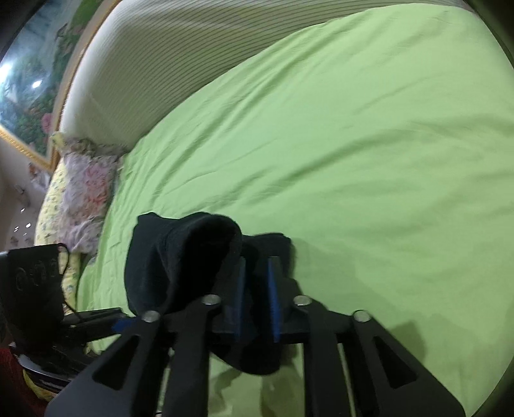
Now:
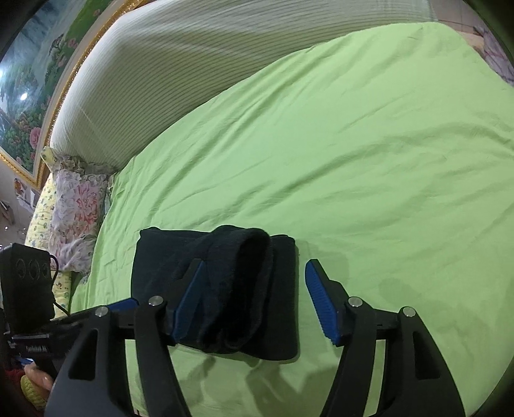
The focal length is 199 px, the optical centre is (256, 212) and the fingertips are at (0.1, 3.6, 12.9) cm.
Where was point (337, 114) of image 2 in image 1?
[354, 92]
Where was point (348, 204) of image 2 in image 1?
[359, 200]
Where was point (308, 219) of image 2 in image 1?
[312, 215]
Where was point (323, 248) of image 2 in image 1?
[324, 251]
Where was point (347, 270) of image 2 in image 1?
[348, 279]
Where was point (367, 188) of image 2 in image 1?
[383, 183]
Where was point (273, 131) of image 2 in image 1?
[281, 111]
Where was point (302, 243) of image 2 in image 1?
[300, 244]
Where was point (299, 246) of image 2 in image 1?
[298, 247]
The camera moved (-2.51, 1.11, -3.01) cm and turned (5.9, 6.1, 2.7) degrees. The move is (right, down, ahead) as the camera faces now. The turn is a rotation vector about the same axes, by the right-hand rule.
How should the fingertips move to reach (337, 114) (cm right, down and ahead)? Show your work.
Match in image 1: (354, 92)
Lens distortion: too large to triangulate
Estimated depth ~ 23.5 cm
Right of the camera ~ 11.2 cm
Down from the camera ~ -13.7 cm
Offset = (right, down, depth) - fingertips = (11.2, -13.7, 23.5) - (0.1, 3.6, 12.9) = (11.1, -17.3, 10.6) cm
If I closed now, would that point be between the fingertips? no
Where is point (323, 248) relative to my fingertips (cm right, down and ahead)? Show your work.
Match in image 1: (324, 251)
Lens distortion: small
Corrected for the turn = (324, 251) rotated by (-5.9, -6.1, -2.7) degrees = (305, 268)
Shift in y = 268 - 248 = 20 px
Pixels from centre = 268 - 212 = 56 px
Depth = (focal length * move down - pixels from centre * move ahead) / shift = (199 * 1.11 - 56 * (-3.01)) / 20 = (220.89 - (-168.56)) / 20 = 389.45 / 20 = 19.5 cm
Right of the camera ~ 6.9 cm
Down from the camera ~ 3.7 cm
Offset = (right, down, depth) - fingertips = (6.9, 3.7, 19.5) - (0.1, 3.6, 12.9) = (6.8, 0.1, 6.6) cm
If I closed now, would that point be between the fingertips? no
